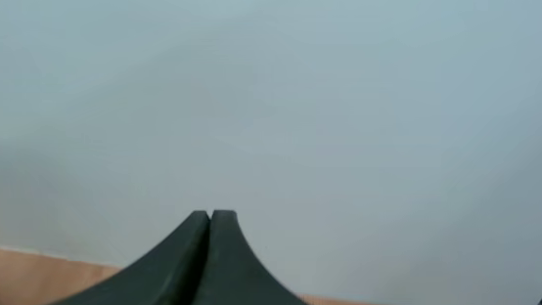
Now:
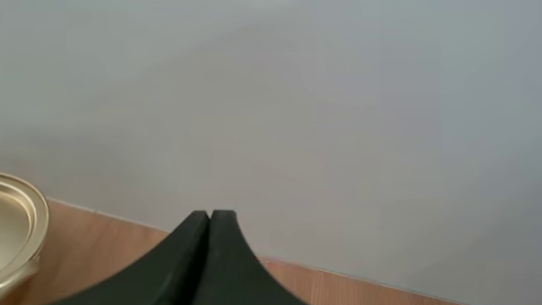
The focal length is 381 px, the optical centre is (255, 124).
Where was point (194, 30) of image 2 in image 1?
[126, 58]
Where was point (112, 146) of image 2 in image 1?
[50, 184]
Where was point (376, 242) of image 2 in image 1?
[338, 260]
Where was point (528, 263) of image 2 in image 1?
[487, 265]
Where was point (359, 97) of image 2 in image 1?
[306, 116]
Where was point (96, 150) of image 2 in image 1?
[33, 190]
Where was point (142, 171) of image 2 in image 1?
[87, 208]
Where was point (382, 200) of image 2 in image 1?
[340, 218]
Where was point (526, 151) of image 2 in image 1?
[475, 157]
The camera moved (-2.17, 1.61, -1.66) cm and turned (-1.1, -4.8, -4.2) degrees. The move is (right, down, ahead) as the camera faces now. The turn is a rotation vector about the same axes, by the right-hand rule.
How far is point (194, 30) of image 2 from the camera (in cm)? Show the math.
In image 1: (126, 58)
Lens distortion: small
Without the rotation = (126, 58) rotated by (1.1, 4.8, 4.2) degrees = (166, 44)
Shift in x = 166 − 194 = -28 px
Pixels from centre = 166 − 255 = -89 px
Depth = (focal length × move right − pixels from centre × move ahead) / shift = (381 × (-2.17) − (-89) × (-1.66)) / (-28) = (-826.77 − 147.74) / (-28) = -974.51 / (-28) = 34.8 cm
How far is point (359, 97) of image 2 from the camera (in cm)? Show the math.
In image 1: (306, 116)
Lens distortion: small
Without the rotation = (306, 116) rotated by (1.1, 4.8, 4.2) degrees = (340, 114)
Shift in x = 340 − 359 = -19 px
Pixels from centre = 340 − 255 = 85 px
Depth = (focal length × move right − pixels from centre × move ahead) / shift = (381 × (-2.17) − 85 × (-1.66)) / (-19) = (-826.77 − (-141.1)) / (-19) = -685.67 / (-19) = 36.1 cm
